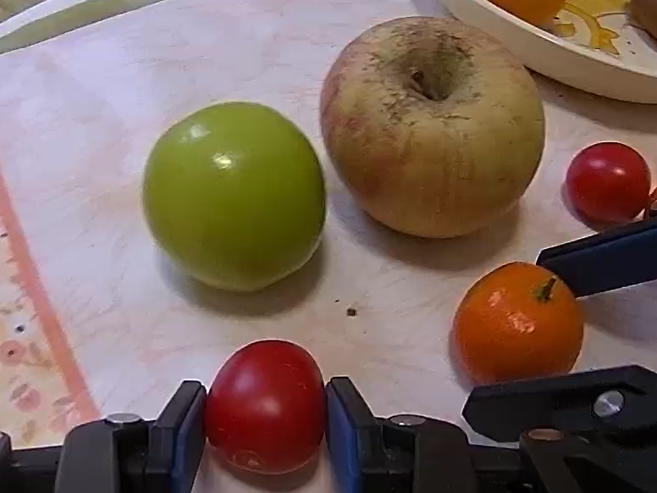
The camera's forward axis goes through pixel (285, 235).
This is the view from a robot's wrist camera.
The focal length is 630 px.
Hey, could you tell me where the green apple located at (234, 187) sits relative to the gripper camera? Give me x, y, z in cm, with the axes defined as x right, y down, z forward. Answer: (-1.0, -1.8, 17.2)
